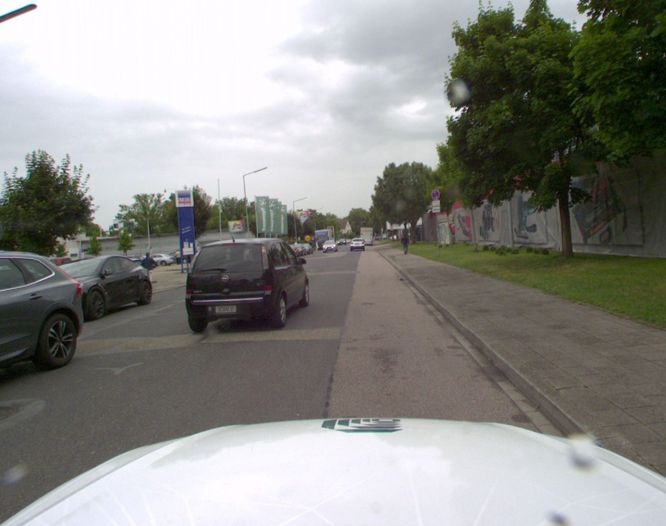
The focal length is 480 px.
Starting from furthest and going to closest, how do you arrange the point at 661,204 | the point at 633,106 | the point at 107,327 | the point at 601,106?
1. the point at 661,204
2. the point at 107,327
3. the point at 633,106
4. the point at 601,106

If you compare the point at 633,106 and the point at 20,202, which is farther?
the point at 20,202

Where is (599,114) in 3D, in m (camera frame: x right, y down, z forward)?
(4.38, -2.40, 7.54)

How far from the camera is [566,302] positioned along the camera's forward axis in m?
8.42

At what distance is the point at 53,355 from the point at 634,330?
7.62m

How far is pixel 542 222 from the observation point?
2335 centimetres

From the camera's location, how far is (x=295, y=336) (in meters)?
7.77

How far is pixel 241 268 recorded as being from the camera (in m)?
8.43

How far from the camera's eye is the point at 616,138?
7.53m

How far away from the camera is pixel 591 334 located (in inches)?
239

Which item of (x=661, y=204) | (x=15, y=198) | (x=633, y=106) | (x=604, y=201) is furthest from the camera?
(x=15, y=198)

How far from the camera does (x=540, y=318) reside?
7.34 metres

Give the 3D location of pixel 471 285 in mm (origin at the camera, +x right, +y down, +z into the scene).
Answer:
(3652, 561, 12450)

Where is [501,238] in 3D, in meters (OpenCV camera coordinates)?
(11.13, -1.58, 30.87)

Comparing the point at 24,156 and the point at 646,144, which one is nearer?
the point at 646,144

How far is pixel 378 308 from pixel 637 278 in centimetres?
531

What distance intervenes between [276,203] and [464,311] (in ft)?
161

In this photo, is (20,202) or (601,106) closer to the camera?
(601,106)

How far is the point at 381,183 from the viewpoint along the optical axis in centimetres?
6043

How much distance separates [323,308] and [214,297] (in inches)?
130

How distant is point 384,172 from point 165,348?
56848 mm

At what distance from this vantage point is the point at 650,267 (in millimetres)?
11267

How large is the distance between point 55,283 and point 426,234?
65.1 metres
